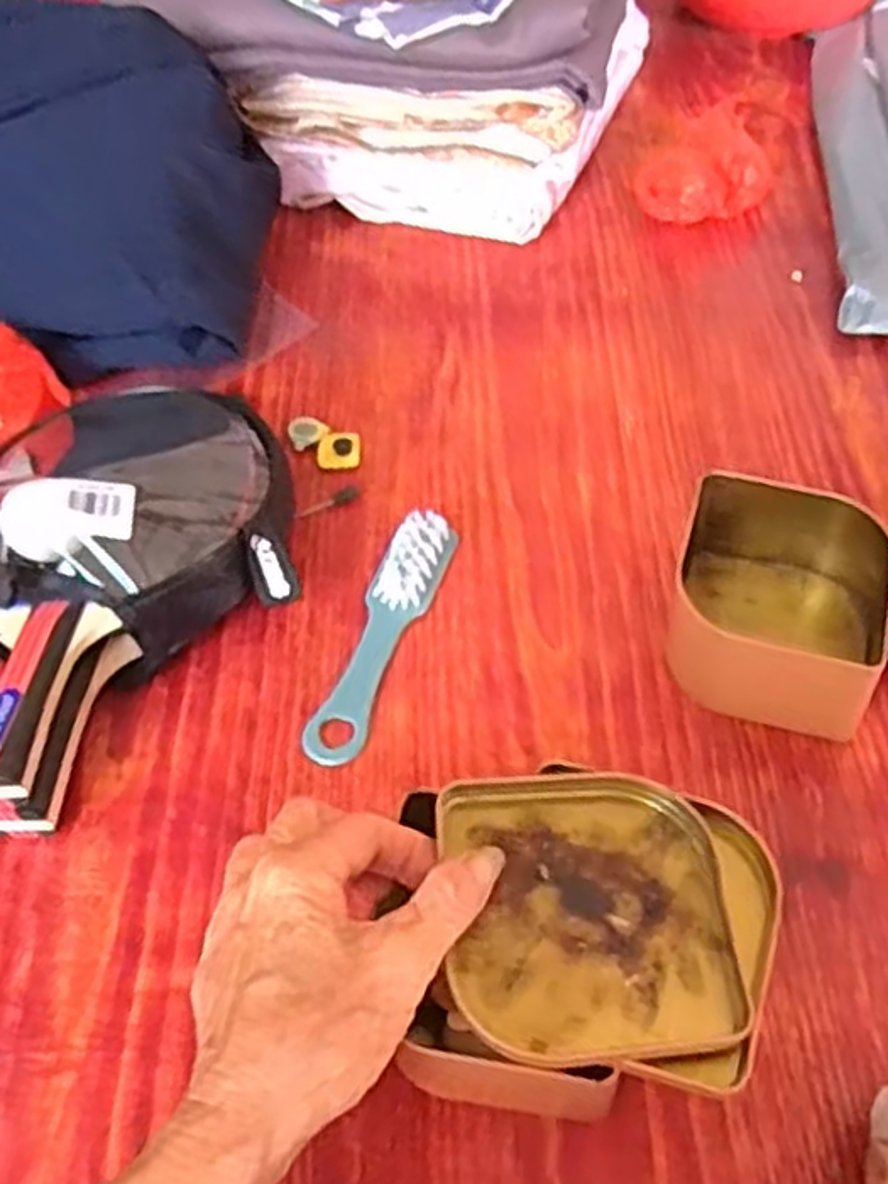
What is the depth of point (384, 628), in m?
0.533
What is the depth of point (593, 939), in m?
0.372
